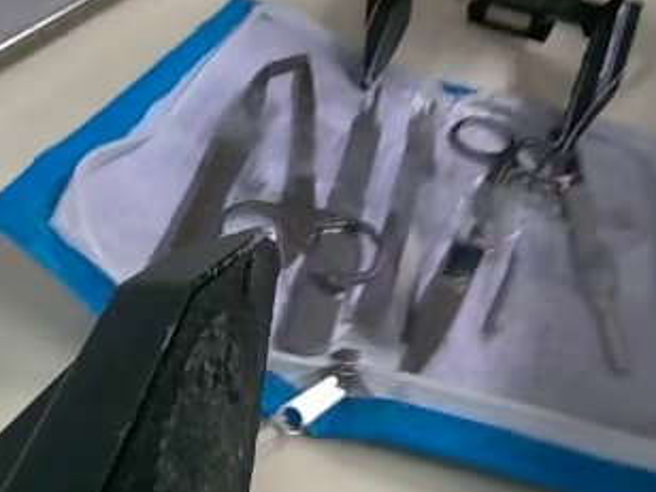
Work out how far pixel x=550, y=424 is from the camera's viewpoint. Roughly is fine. ~20cm
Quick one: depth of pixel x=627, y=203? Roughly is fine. ~28cm
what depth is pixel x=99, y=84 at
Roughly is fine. ~29cm
